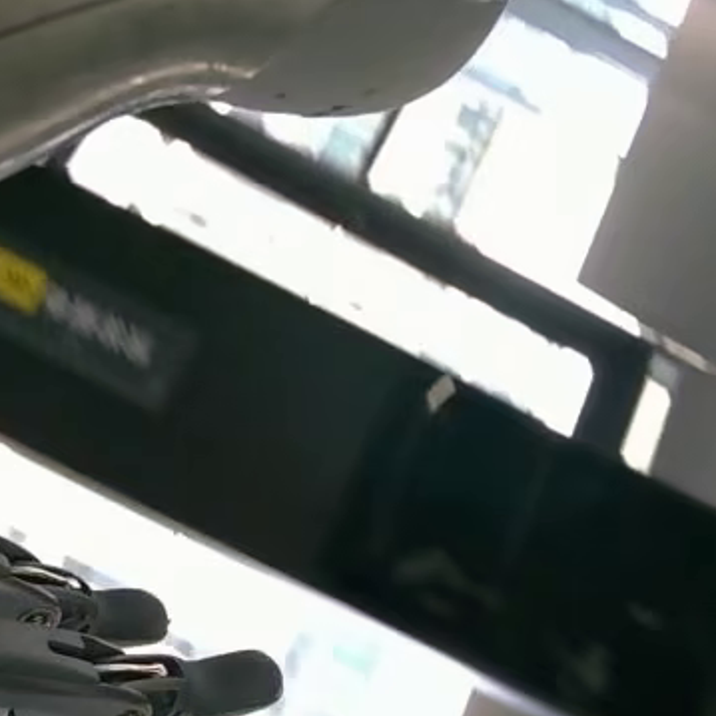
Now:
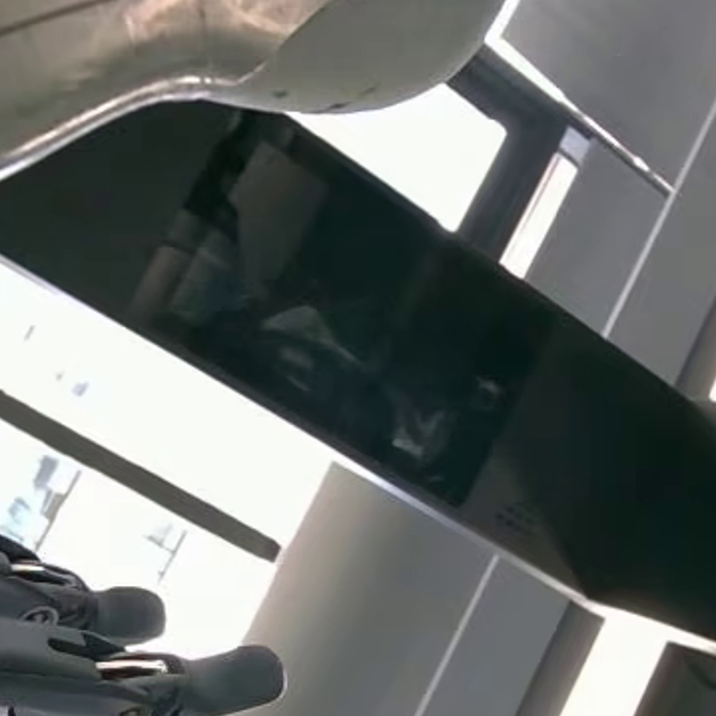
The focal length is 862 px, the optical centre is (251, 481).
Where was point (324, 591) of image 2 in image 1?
out of view
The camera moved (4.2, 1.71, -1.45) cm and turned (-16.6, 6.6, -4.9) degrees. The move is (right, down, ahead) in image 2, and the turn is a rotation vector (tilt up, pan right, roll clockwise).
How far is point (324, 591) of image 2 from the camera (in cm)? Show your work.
In image 1: out of view, so can't triangulate
Depth by eye: about 206.3 cm
